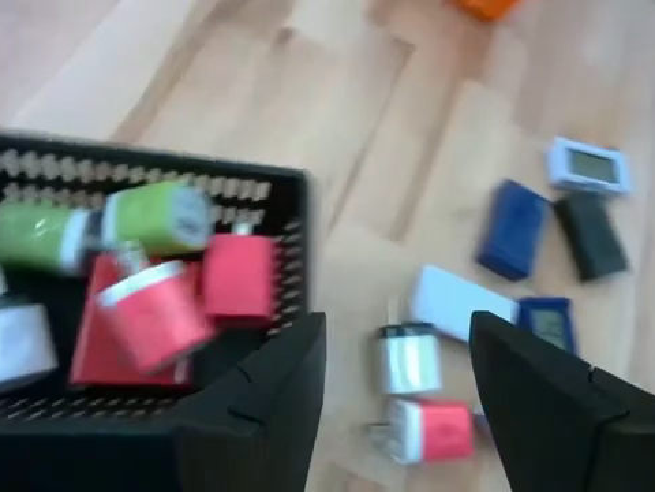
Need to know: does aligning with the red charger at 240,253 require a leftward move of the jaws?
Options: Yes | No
Yes
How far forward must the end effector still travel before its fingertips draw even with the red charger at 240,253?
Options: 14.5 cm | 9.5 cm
9.5 cm
